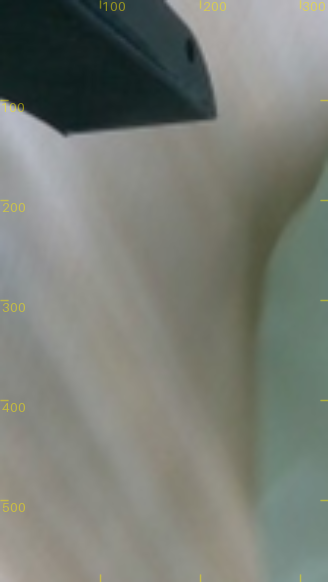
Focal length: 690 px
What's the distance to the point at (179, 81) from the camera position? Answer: 8.5 cm.
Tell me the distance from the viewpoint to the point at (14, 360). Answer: 13.3 cm.
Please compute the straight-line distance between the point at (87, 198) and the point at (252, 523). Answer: 8.5 cm.
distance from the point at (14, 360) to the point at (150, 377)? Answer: 2.9 cm.
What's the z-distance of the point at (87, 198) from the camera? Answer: 13.8 cm.
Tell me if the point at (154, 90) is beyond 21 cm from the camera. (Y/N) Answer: N.
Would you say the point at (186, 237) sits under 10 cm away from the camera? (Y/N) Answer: N.
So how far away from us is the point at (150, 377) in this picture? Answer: 14.7 cm.
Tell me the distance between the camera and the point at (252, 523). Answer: 16.1 cm.
